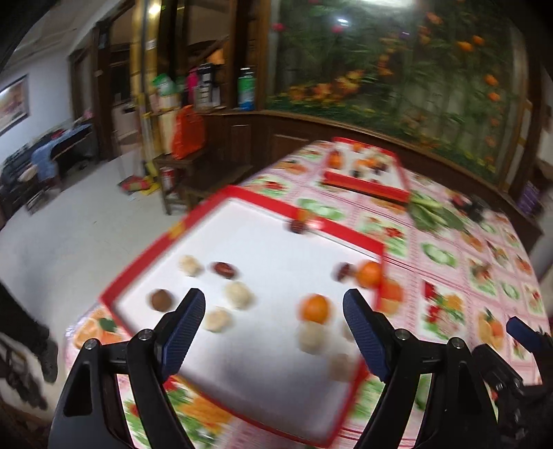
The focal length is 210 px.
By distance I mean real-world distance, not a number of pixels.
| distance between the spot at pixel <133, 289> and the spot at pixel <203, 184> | 37.7 inches |
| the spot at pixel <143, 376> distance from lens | 1.9 inches |
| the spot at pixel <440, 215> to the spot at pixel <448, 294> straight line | 9.8 inches |
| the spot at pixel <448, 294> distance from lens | 9.3 inches |
